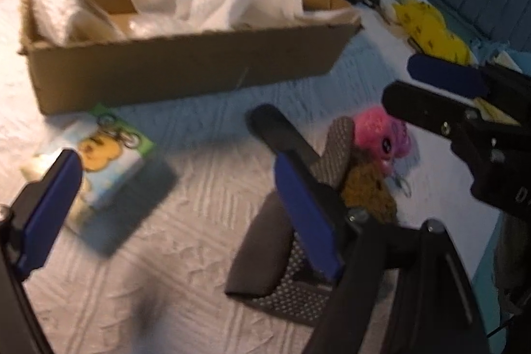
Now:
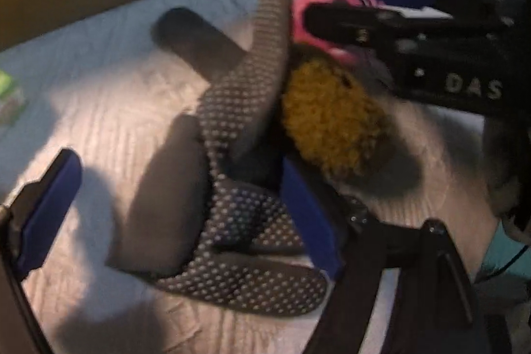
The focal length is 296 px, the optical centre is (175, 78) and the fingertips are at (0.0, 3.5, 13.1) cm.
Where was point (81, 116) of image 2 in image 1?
[196, 179]
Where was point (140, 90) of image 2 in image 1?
[240, 166]
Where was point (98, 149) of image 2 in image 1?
[210, 207]
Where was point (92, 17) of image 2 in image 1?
[199, 96]
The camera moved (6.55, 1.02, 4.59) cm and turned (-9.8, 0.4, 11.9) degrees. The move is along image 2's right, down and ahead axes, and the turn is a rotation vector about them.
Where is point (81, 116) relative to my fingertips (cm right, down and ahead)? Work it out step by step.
Match in image 1: (196, 179)
Lens distortion: small
Without the rotation = (196, 179) rotated by (9.8, -0.4, -11.9) degrees = (208, 119)
Shift in x = 208 - 81 = 127 px
Pixels from centre = 208 - 175 = 33 px
Depth = (focal length * move right - pixels from centre * move ahead) / shift = (296 * 6.55 - 33 * 4.59) / 127 = (1938.8 - 151.47) / 127 = 1787.33 / 127 = 14.1 cm
Right of the camera ~ -4.6 cm
Down from the camera ~ 1.9 cm
From the fingertips = (right, down, depth) - fingertips = (-4.6, 1.9, 14.1) - (0.0, 3.5, 13.1) = (-4.6, -1.6, 1.0) cm
Would closing now pinch that exact spot? maybe
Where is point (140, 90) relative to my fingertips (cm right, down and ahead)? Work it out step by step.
Match in image 1: (240, 166)
Lens distortion: small
Without the rotation = (240, 166) rotated by (9.8, -0.4, -11.9) degrees = (247, 99)
Shift in x = 247 - 140 = 107 px
Pixels from centre = 247 - 175 = 72 px
Depth = (focal length * move right - pixels from centre * move ahead) / shift = (296 * 6.55 - 72 * 4.59) / 107 = (1938.8 - 330.48) / 107 = 1608.32 / 107 = 15.0 cm
Right of the camera = (x - centre x) * depth / focal length = (140 - 175) * 15.0 / 296 = -1.8 cm
Down from the camera = (y - centre y) * depth / focal length = (90 - 78) * 15.0 / 296 = 0.6 cm
From the fingertips = (right, down, depth) - fingertips = (-1.8, 0.6, 15.0) - (0.0, 3.5, 13.1) = (-1.8, -2.9, 1.9) cm
Would closing now pinch that exact spot? no
